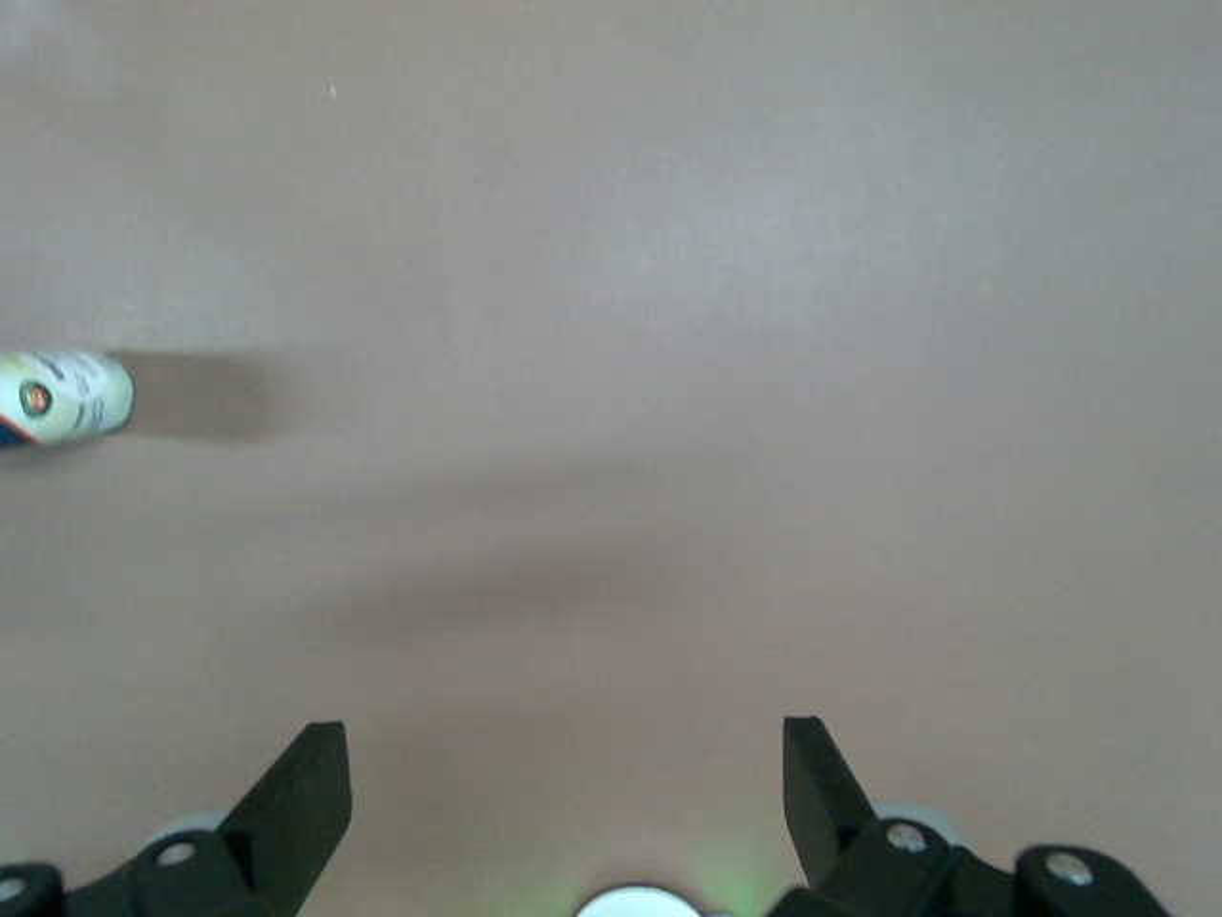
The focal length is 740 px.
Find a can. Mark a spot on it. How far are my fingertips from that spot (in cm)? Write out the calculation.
Where the fingertips would meet: pixel (566, 730), depth ≈ 16.4 cm
Can: pixel (63, 400), depth ≈ 56.3 cm
Ahead = object depth - fingertip depth = 56.3 - 16.4 = 39.9 cm
Right of the fingertips ≈ -41.4 cm
Down from the fingertips ≈ -10.7 cm
Straight-line distance = √(ahead² + right² + down²) = √(39.9² + (-41.4)² + (-10.7)²) = 58.5 cm
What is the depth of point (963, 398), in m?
0.632
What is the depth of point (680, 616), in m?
0.676
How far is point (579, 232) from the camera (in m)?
0.622
